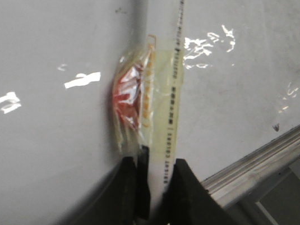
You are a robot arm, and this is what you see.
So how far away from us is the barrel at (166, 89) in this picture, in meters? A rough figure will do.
That's 0.10 meters.
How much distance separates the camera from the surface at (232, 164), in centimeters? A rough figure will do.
Maybe 17 centimeters.
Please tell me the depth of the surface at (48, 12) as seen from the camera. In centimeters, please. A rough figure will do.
Estimated at 10 centimeters.
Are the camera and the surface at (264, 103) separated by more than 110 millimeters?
Yep
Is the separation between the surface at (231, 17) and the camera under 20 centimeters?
Yep
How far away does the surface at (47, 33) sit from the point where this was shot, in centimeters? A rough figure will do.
The depth is 10 centimeters.
